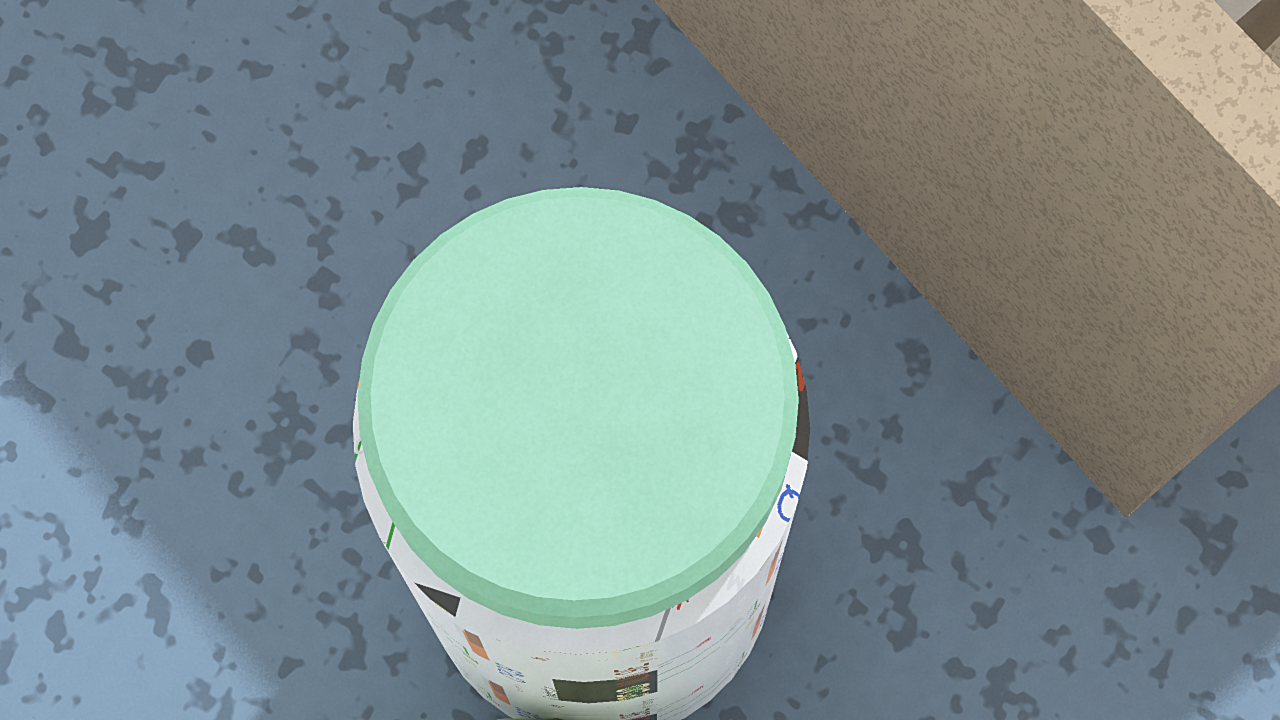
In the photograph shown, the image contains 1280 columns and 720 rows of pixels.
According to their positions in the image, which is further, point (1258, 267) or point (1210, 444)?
point (1210, 444)

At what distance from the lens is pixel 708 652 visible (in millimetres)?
418

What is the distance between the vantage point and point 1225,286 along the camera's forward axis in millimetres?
382

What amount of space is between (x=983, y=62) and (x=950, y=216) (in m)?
0.07

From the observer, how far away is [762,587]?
407 millimetres

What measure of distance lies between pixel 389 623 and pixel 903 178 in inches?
5.07

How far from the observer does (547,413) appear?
361mm

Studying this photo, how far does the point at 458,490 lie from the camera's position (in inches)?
14.10

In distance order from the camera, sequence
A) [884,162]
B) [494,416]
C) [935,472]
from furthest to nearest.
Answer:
[935,472] → [884,162] → [494,416]

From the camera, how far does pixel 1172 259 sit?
39.2 cm

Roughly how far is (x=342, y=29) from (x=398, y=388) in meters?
0.19

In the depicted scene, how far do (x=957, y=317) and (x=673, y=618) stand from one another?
155 mm

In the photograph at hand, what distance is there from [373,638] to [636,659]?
0.13 m

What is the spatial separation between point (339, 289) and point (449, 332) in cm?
16.1

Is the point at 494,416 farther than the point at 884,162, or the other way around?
the point at 884,162

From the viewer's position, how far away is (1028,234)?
1.442 ft

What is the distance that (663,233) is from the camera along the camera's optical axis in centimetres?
36.7

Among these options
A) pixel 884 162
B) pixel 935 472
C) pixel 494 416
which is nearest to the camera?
pixel 494 416

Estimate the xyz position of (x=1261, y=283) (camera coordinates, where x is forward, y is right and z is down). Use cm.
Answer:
(37.0, 8.6, -1.1)

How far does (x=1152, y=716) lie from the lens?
1.639 feet

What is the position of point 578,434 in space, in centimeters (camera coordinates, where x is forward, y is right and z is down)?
(36.0, -0.8, 1.0)

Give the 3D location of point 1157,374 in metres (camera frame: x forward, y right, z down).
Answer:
(0.434, 0.084, 0.002)
